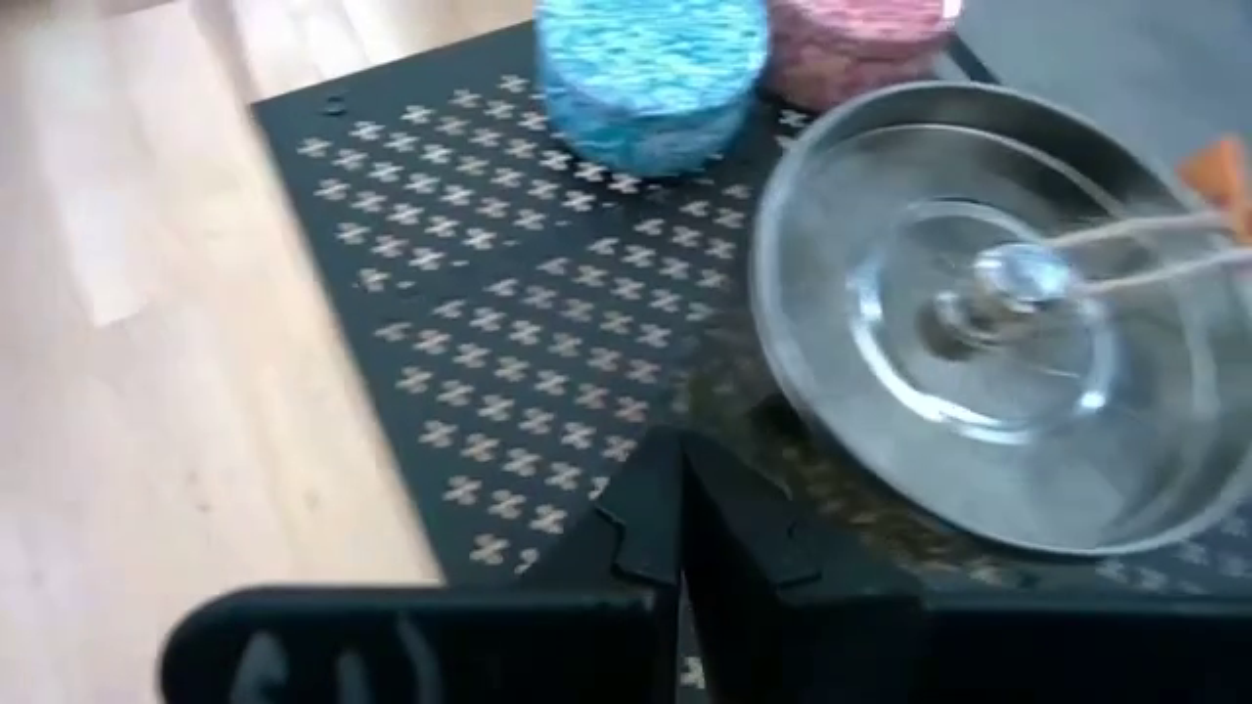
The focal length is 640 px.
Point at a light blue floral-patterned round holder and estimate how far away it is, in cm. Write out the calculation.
Position in the image: (650, 61)
Edges: (542, 88), (752, 88)
Size in pixels = 752 − 542 = 210 px
Real size ≈ 5.6 cm
Distance from the camera = focal length × real size ÷ size in pixels = 640 × 5.6 ÷ 210 = 17.1 cm
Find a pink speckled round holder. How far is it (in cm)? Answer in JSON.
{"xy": [849, 45], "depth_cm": 17.8}
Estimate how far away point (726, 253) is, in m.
0.191
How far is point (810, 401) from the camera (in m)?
0.141
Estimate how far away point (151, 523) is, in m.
0.270
